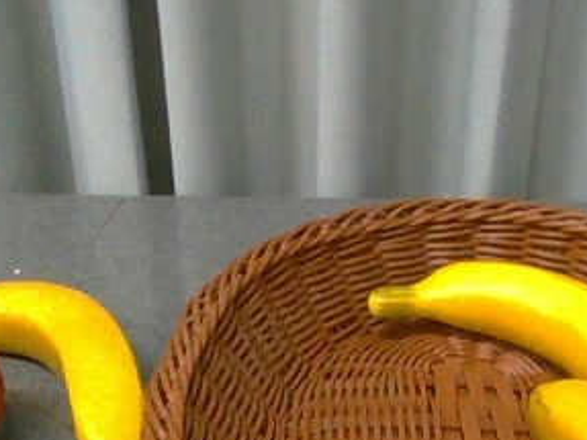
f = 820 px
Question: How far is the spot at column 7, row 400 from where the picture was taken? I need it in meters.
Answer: 0.392 meters

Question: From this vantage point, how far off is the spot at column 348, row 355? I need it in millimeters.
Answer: 402 millimeters

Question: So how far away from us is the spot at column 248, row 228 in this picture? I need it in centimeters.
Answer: 59.4 centimeters

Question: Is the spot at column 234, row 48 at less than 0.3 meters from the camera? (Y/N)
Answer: N

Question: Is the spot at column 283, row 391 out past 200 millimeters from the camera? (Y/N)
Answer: Y

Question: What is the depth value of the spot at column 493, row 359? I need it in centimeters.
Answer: 39.9 centimeters

